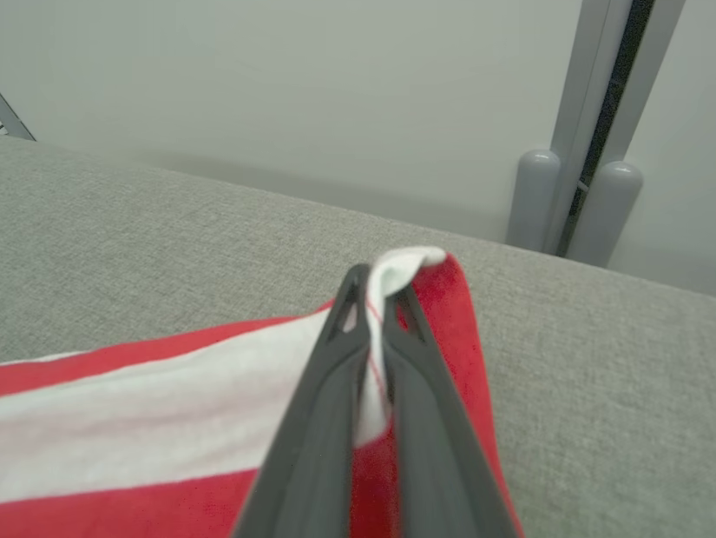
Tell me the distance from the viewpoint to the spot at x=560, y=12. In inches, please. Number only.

9.8

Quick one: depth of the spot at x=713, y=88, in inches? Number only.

9.9

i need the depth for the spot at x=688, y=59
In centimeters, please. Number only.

24.5

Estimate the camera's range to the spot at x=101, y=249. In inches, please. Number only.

8.0

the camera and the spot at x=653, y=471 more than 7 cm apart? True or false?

true

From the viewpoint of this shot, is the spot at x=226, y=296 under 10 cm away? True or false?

false

